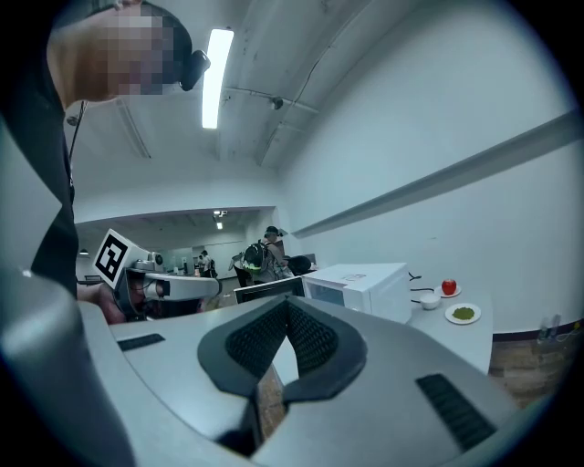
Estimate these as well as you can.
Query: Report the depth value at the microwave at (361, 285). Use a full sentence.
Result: From the viewpoint of this photo, the microwave at (361, 285) is 0.38 meters away.
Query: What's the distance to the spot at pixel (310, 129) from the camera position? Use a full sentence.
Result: The camera sees the spot at pixel (310, 129) at a depth of 1.93 meters.
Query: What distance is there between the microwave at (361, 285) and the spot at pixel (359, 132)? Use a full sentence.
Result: A string stretched from the microwave at (361, 285) to the spot at pixel (359, 132) would measure 1.59 meters.
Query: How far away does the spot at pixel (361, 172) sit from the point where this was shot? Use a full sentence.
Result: Looking through the camera, the spot at pixel (361, 172) is about 1.32 meters away.
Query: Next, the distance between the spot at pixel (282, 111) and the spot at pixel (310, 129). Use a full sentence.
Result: The spot at pixel (282, 111) and the spot at pixel (310, 129) are 0.53 meters apart.
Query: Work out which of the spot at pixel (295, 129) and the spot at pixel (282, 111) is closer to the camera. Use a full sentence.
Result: In the comparison between the spot at pixel (295, 129) and the spot at pixel (282, 111), the closer to the camera is the spot at pixel (282, 111).
